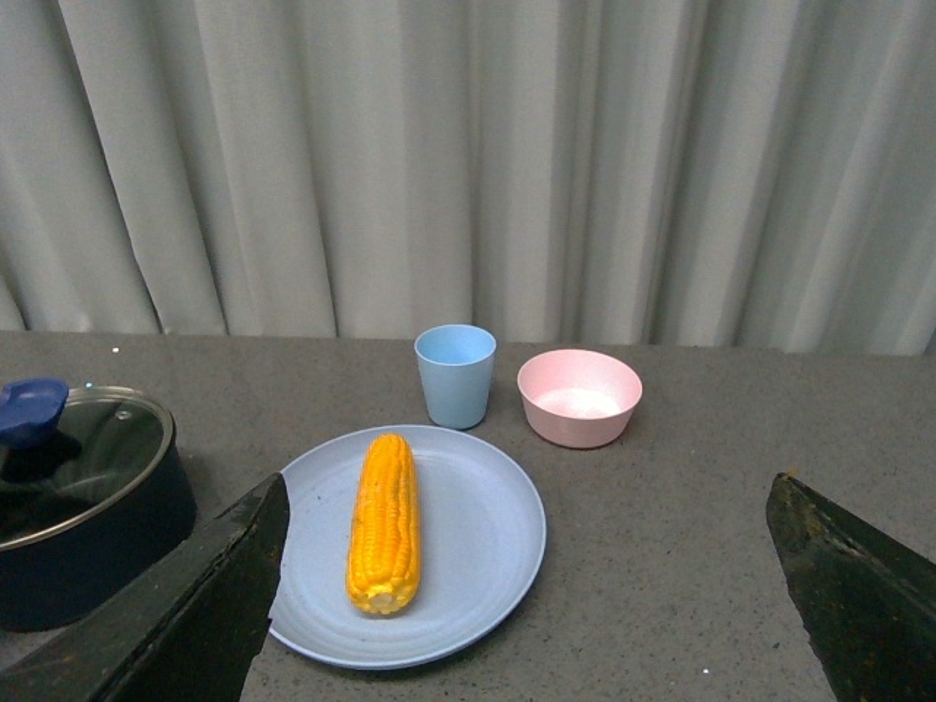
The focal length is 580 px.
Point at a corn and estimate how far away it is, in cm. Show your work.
Pixel: (383, 518)
Endpoints: (351, 525), (419, 525)
Size in pixels = 419 − 351 = 68 px
Actual size ≈ 4.7 cm
Depth = focal length × actual size ÷ size in pixels = 580 × 4.7 ÷ 68 = 40.1 cm
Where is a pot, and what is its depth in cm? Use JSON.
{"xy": [88, 534], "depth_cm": 36.8}
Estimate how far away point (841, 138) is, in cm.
60.2
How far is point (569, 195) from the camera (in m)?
0.664
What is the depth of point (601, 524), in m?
0.467
